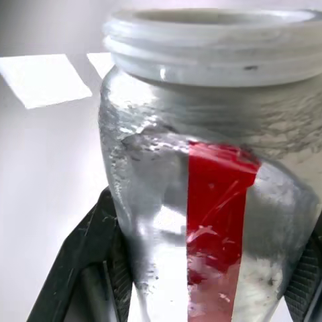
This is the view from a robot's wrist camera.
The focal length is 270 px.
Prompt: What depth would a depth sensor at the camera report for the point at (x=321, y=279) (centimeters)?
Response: 5.9 cm

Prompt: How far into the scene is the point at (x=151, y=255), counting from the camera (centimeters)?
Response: 6.4 cm

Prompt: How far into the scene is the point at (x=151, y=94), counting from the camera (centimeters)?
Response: 5.5 cm

